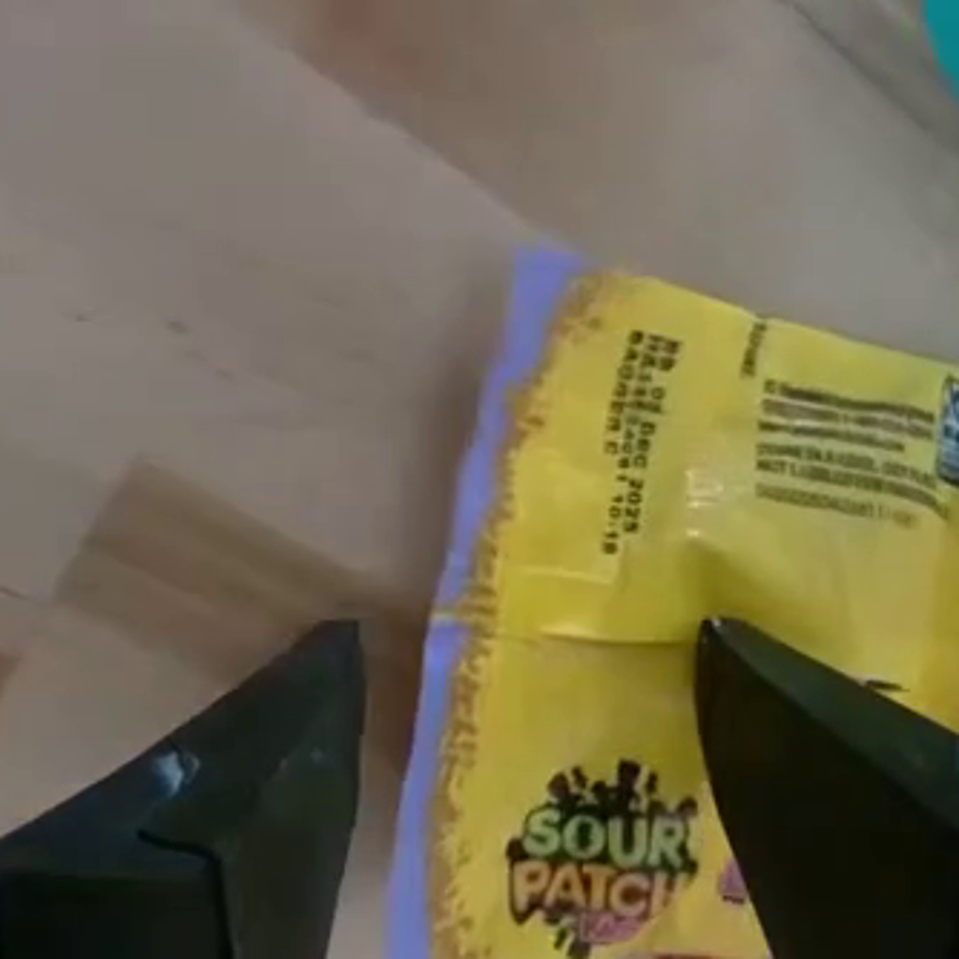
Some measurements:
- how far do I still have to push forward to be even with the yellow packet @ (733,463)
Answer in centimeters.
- About 0.6 centimeters, forward only.
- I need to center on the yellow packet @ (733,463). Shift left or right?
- Easy: right.
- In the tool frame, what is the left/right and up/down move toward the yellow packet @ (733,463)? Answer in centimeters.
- Move 2.0 centimeters to the right and 2.4 centimeters up.
